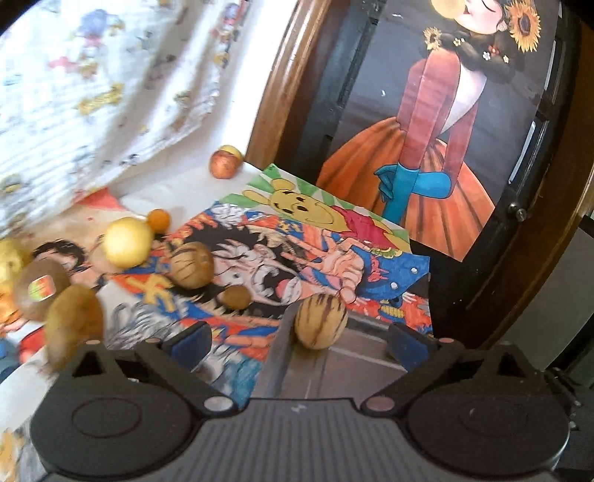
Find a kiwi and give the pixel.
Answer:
[39,287]

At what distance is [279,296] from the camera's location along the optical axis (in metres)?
0.309

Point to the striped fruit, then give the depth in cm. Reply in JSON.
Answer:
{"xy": [321, 320], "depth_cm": 23.6}

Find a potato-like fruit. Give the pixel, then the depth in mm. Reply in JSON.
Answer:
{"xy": [72, 317], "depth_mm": 138}

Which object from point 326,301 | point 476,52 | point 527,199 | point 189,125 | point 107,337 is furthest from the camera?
point 527,199

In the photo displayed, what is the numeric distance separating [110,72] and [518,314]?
1025mm

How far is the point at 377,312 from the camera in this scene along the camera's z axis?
0.333 meters

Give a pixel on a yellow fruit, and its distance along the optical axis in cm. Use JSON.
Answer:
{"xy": [128, 243], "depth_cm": 23.6}

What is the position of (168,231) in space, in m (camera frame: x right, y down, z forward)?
(-0.175, -0.035, 0.337)

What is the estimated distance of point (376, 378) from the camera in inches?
9.64

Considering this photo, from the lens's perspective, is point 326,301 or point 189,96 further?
point 189,96

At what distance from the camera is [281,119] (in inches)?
22.62

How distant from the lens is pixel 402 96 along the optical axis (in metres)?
0.660

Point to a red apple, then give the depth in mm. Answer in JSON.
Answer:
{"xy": [223, 165], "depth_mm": 519}

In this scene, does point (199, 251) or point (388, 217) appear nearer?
point (199, 251)

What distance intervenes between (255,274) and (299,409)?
0.272m

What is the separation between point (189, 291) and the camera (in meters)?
0.265

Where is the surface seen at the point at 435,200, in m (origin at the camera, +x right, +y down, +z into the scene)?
(0.433, -0.179, 0.787)

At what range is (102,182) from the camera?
0.290 metres

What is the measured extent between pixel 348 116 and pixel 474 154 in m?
0.412

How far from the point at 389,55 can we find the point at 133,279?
0.828m

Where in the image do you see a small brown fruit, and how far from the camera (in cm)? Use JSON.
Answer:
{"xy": [236, 296], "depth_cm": 26.1}

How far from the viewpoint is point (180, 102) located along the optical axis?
13.88 inches
